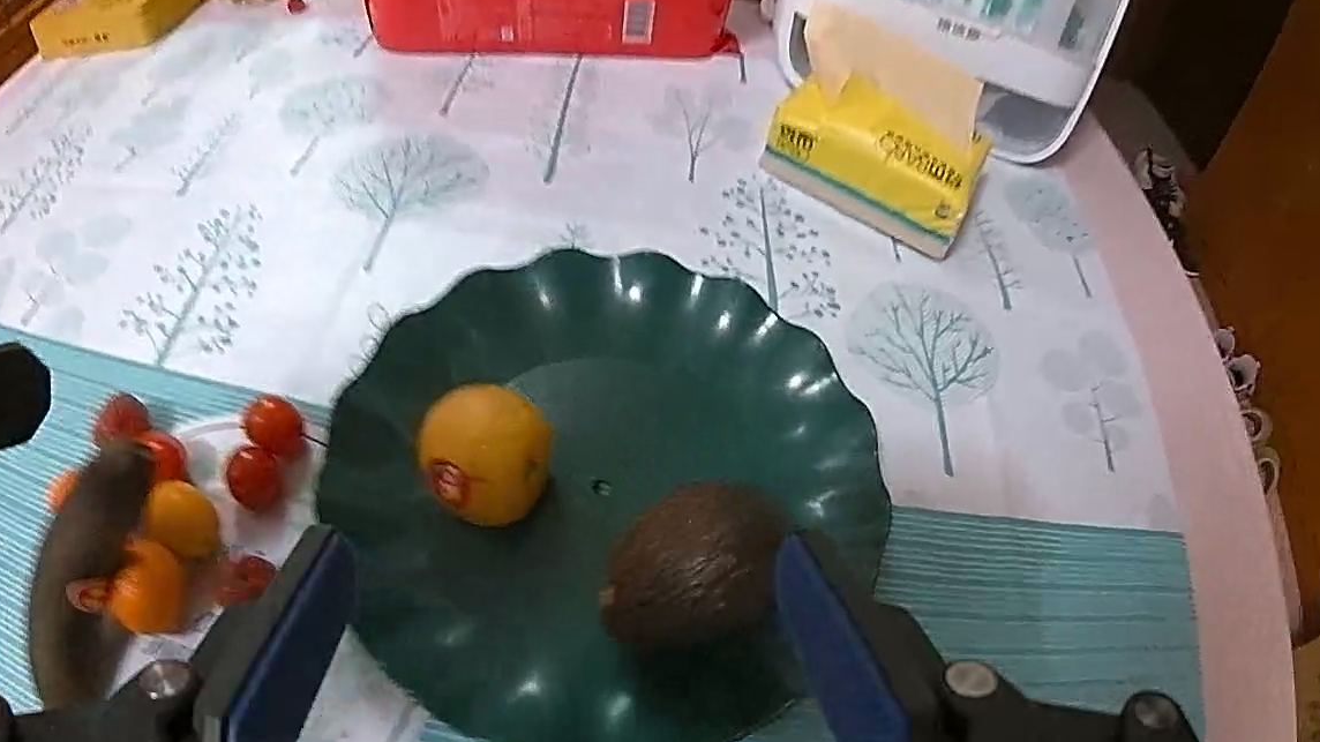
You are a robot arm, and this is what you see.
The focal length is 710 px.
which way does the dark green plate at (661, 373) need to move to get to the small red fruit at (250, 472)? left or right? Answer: left
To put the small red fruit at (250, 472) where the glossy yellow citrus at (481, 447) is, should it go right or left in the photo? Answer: right
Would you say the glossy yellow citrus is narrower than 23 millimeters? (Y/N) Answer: N
